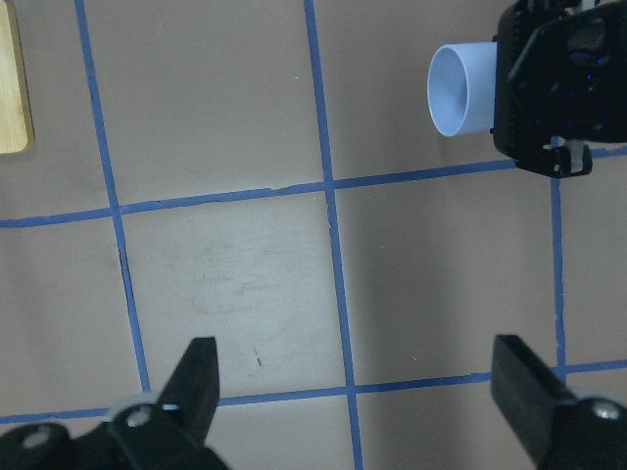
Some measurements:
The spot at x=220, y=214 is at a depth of 50.2 cm.
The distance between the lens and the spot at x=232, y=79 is 47.8 cm.
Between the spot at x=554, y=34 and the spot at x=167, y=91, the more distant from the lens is the spot at x=167, y=91.
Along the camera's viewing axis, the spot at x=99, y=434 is 9.8 cm out.
